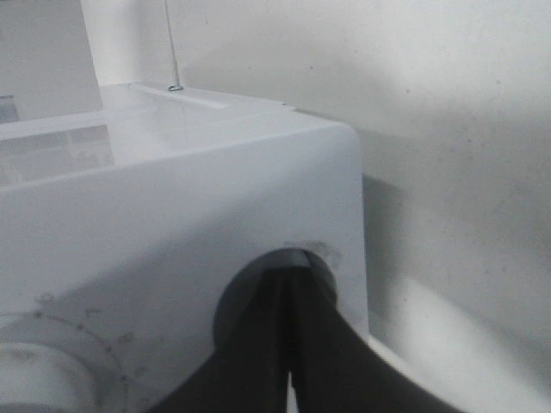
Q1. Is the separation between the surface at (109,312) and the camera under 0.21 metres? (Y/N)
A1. Y

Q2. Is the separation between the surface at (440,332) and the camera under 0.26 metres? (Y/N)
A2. Y

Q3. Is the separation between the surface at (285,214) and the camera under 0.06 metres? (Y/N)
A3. N

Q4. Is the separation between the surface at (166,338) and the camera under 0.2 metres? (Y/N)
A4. Y

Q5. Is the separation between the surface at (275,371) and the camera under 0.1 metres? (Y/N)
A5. Y

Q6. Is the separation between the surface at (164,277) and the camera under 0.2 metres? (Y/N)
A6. Y

